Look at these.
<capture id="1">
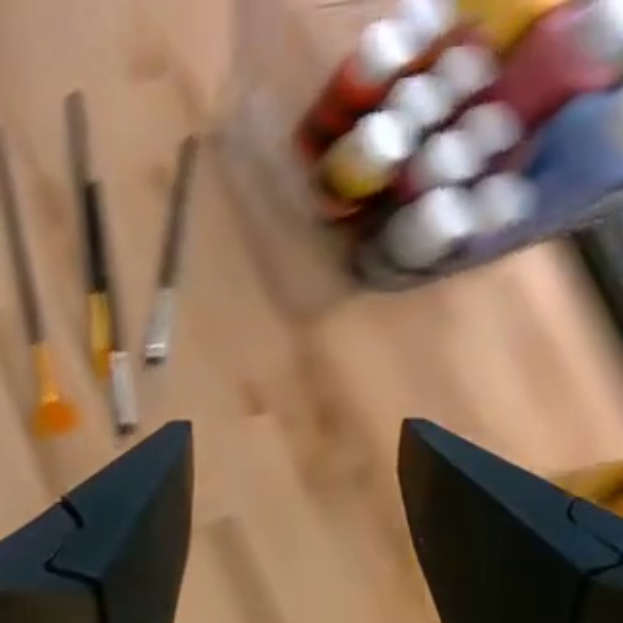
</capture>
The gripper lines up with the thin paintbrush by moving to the left.
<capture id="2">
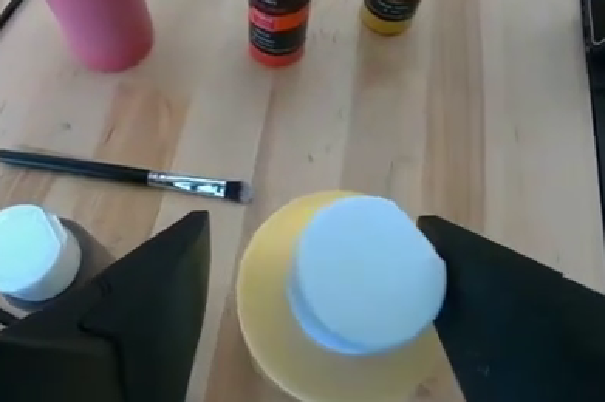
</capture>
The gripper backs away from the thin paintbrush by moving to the right.
